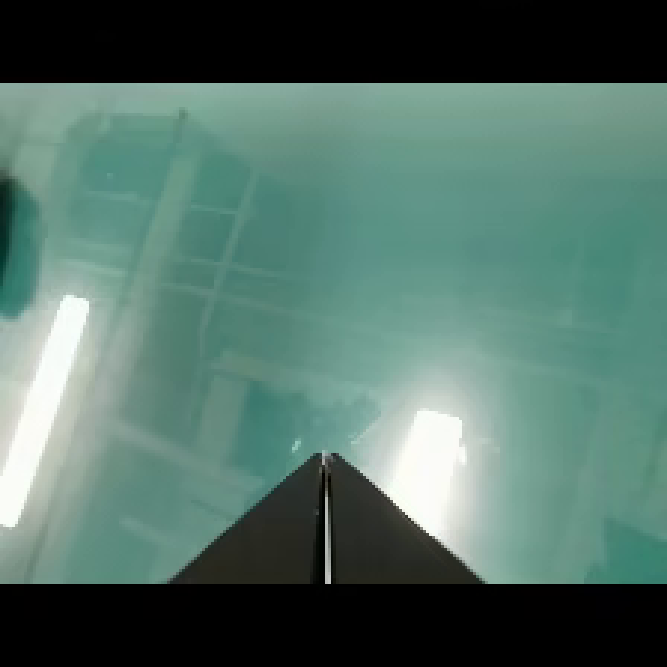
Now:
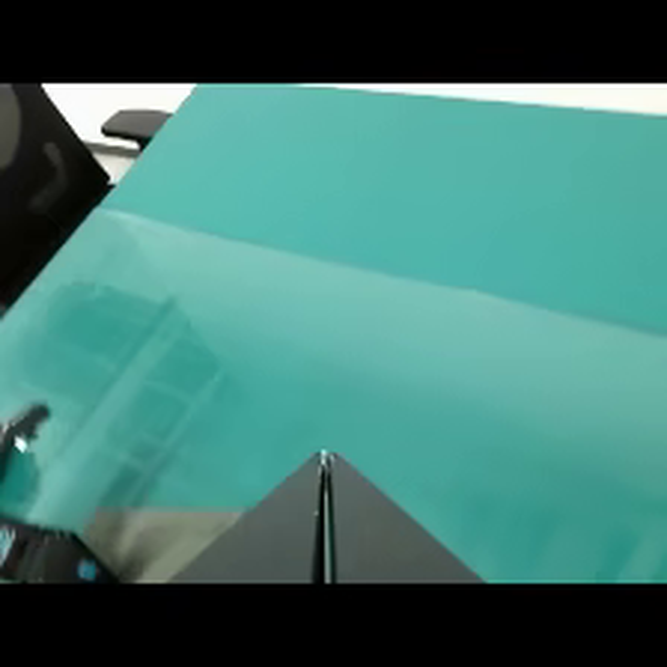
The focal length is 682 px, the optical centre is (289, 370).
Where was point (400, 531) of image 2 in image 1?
on the gripper
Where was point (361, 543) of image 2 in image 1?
on the gripper
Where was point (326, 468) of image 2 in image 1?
on the gripper
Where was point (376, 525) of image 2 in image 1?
on the gripper
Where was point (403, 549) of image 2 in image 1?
on the gripper
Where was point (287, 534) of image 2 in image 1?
on the gripper
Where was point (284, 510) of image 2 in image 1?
on the gripper
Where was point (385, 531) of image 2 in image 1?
on the gripper
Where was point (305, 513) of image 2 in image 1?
on the gripper
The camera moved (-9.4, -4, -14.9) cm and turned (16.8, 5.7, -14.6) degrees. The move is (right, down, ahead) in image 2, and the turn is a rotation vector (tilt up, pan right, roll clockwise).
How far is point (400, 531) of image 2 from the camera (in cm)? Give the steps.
Match in image 1: it moves with the camera, so can't triangulate
Estimated depth: about 12.4 cm
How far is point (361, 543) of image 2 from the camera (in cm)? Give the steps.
Match in image 1: it moves with the camera, so can't triangulate
Estimated depth: about 12.2 cm
